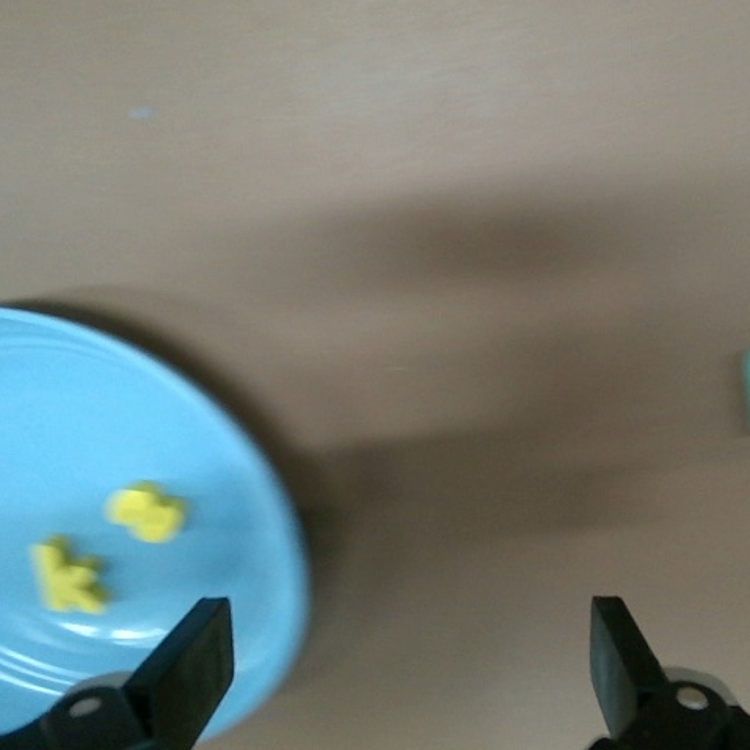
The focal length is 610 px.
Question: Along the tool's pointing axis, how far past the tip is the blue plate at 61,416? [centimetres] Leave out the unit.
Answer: 6.4

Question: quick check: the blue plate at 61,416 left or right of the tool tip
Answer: left

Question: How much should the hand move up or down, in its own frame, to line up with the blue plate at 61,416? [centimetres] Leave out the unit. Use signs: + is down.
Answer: -4.3

